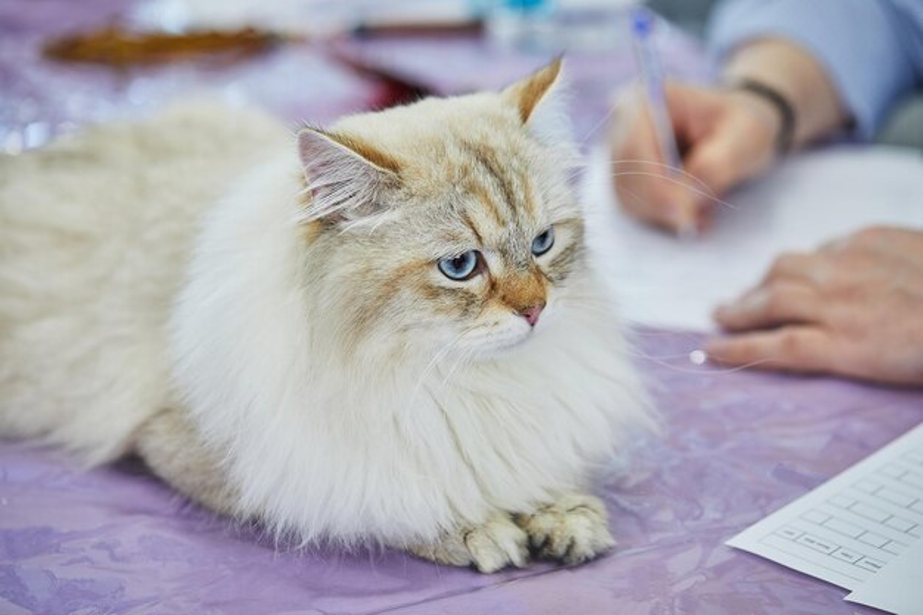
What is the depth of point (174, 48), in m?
1.377
